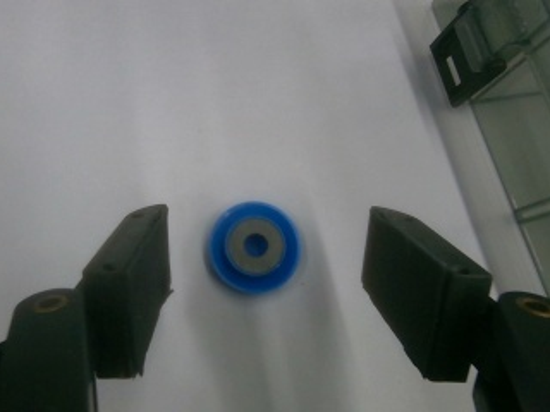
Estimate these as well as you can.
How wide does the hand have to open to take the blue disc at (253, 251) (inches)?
1.1
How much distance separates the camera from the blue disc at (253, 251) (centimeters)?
11.9
